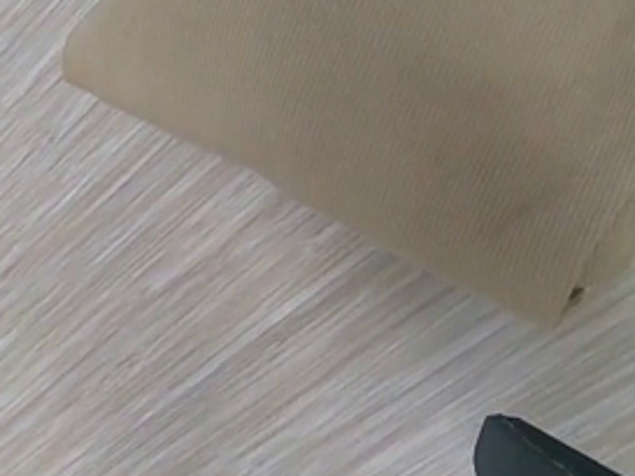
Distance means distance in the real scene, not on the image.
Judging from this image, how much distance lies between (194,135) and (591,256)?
11.2 cm

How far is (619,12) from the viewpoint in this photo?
0.226m

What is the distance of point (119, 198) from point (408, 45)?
0.124 metres

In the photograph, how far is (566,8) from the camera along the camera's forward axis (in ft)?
0.751

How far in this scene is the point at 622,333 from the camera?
255 mm

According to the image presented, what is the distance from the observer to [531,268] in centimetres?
22.4

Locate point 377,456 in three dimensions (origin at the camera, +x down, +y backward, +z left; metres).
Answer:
(0.068, -0.279, -0.018)

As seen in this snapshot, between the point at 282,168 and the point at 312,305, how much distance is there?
0.187 ft

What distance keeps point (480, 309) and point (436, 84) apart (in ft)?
0.236

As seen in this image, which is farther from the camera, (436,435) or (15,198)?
(15,198)

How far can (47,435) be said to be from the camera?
1.060 ft

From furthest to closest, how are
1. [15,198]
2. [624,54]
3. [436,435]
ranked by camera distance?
[15,198] > [436,435] > [624,54]

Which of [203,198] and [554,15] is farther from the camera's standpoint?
[203,198]

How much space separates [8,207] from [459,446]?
0.592 ft

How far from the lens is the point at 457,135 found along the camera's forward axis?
0.753 ft

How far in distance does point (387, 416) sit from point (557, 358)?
53mm

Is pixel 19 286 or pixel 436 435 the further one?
pixel 19 286

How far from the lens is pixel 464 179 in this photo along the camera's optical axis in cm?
22.9

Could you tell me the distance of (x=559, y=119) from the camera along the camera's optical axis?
0.746 feet

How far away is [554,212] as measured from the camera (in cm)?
22.3

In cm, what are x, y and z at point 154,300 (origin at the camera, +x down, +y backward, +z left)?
(2.2, -30.6, 5.6)

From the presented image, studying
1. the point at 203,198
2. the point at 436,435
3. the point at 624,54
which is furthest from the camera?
the point at 203,198

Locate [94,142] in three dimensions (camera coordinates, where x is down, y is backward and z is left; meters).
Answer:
(-0.033, -0.313, 0.077)
